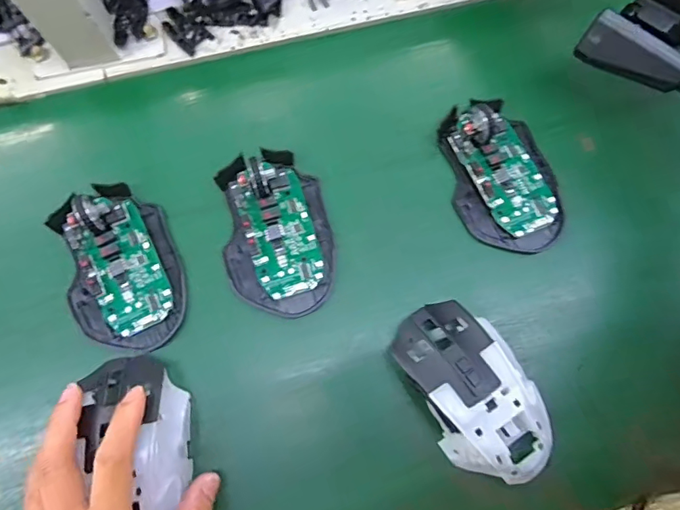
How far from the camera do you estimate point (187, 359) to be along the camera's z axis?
309mm

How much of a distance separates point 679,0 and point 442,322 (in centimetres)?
23.8

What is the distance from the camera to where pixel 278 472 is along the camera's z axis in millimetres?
301

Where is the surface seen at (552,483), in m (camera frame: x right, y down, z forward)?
(0.136, 0.146, 0.304)

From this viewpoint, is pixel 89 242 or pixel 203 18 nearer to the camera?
pixel 89 242

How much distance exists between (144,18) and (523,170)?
0.312 meters

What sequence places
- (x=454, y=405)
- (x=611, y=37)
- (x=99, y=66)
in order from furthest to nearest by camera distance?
(x=99, y=66) → (x=611, y=37) → (x=454, y=405)

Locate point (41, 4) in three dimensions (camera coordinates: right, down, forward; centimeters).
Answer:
(-18.8, -15.8, 30.0)

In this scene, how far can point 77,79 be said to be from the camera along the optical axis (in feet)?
1.193

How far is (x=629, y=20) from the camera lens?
307mm

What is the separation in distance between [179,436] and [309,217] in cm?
15.9

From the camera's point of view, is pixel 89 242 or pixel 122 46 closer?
pixel 89 242

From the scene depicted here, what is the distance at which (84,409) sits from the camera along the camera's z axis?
0.905 ft

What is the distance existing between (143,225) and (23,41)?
0.181m

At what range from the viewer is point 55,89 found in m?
0.362

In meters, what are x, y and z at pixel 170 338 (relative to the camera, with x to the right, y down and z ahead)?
(-0.110, 0.054, 0.310)

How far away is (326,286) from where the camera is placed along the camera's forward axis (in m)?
0.319

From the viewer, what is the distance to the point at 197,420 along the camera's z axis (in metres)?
0.301

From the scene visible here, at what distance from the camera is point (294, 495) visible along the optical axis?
299 millimetres

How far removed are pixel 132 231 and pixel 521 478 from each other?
0.294m

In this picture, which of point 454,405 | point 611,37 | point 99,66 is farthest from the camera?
point 99,66

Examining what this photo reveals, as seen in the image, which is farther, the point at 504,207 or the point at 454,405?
the point at 504,207

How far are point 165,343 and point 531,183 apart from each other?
272 mm
